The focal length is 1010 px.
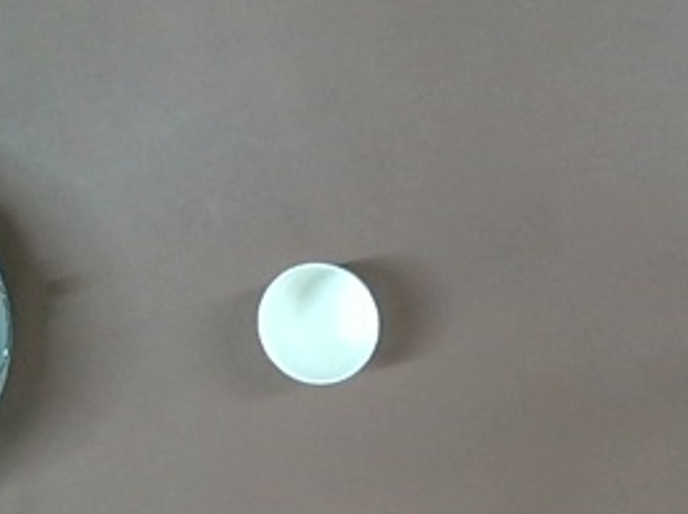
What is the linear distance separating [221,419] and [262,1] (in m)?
0.30

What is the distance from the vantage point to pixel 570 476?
0.71 metres

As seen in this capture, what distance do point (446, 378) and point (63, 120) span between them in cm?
32.5

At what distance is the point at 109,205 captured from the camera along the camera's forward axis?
731 mm

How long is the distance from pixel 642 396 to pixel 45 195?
450 millimetres

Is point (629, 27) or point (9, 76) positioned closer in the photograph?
point (629, 27)

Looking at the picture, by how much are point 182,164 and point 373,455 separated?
0.25 metres

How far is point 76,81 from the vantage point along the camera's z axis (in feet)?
2.38

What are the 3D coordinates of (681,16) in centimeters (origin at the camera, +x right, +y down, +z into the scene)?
(23.0, -16.3, 67.9)

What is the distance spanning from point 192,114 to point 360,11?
13.7cm

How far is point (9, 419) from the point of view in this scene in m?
0.75

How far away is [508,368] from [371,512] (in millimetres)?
148

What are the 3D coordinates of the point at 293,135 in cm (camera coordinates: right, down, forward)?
(-3.4, -8.3, 71.4)

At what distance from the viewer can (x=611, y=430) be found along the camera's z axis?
27.86 inches

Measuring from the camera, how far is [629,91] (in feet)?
2.25

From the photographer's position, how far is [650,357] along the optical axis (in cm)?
70.1

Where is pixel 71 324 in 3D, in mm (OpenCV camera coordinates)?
(-196, 50, 741)

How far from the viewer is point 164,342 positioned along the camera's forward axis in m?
0.74

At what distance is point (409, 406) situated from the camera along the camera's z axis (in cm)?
72.1
